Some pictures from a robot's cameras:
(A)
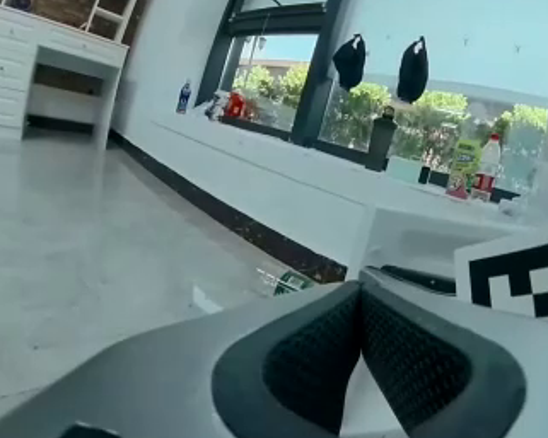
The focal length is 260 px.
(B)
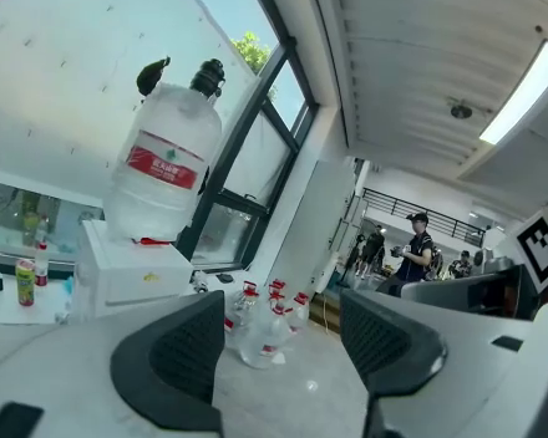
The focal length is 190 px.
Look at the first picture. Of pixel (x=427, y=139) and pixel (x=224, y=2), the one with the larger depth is pixel (x=224, y=2).
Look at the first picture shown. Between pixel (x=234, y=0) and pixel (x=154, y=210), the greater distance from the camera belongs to pixel (x=234, y=0).
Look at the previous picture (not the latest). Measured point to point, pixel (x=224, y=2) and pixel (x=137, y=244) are 63.7 inches apart.
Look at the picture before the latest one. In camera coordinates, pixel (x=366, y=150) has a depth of 37.9 inches.
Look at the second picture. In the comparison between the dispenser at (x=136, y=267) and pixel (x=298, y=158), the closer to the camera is the dispenser at (x=136, y=267).
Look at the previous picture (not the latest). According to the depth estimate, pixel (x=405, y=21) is 30.8 inches from the camera.
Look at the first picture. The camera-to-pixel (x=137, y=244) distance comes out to 32.1 inches.
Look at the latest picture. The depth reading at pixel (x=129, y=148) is 15.7 inches.
